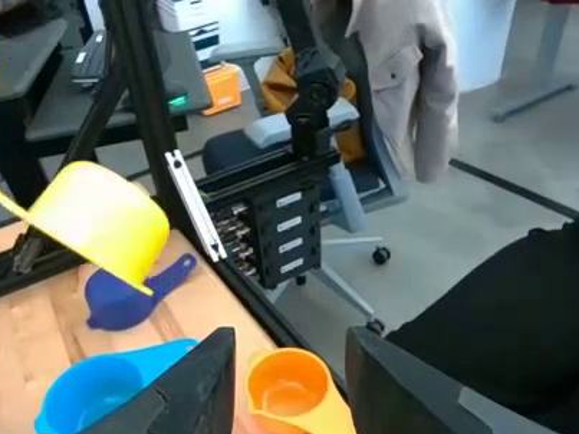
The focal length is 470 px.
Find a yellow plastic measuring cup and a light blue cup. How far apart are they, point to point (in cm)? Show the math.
Yellow plastic measuring cup: at (92, 210), depth ~ 25.2 cm
Light blue cup: at (102, 381), depth ~ 40.8 cm
Difference in the image plane ~ 13.9 cm
Depth difference = 40.8 - 25.2 = 15.6 cm
Straight-line distance = sqrt(difference in the image plane**2 + depth difference**2) = sqrt(13.9**2 + 15.6**2) = 20.9 cm
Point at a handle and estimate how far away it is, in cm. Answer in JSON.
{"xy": [170, 279], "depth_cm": 56.7}
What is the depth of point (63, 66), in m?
1.02
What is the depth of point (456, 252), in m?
1.83
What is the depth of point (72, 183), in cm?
25.8
